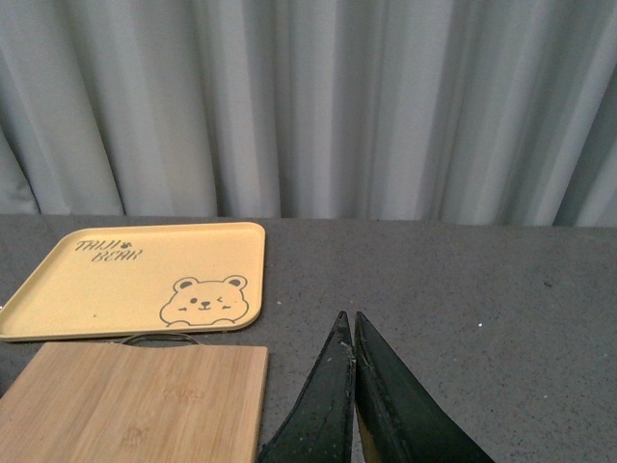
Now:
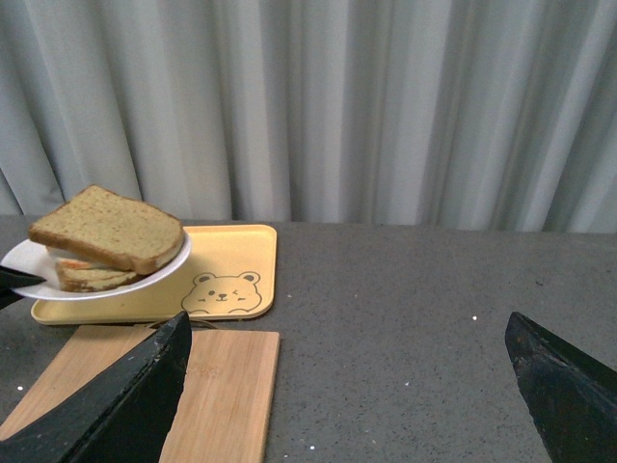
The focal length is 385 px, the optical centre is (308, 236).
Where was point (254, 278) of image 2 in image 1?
[240, 282]
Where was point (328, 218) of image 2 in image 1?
[320, 214]
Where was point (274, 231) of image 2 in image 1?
[262, 228]
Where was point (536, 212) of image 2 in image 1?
[542, 206]
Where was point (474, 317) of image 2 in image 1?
[480, 324]
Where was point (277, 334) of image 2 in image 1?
[265, 348]
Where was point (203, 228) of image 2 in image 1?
[186, 226]
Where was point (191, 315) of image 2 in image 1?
[170, 328]
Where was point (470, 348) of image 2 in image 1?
[478, 360]
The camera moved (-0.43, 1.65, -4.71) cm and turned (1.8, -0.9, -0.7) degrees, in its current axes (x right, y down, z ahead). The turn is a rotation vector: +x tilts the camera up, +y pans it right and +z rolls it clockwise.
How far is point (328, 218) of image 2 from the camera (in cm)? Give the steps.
In image 1: (320, 214)
Lens distortion: small
Without the rotation = (320, 214) rotated by (-1.8, 0.9, 0.7) degrees = (326, 226)
Disparity in y = 226 - 218 = 8 px, too small to triangulate
Estimated depth ≈ 73.2 cm
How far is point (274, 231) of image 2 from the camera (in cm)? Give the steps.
In image 1: (262, 228)
Lens distortion: small
Without the rotation = (262, 228) rotated by (-1.8, 0.9, 0.7) degrees = (268, 240)
Disparity in y = 240 - 231 = 9 px, too small to triangulate
Estimated depth ≈ 67.9 cm
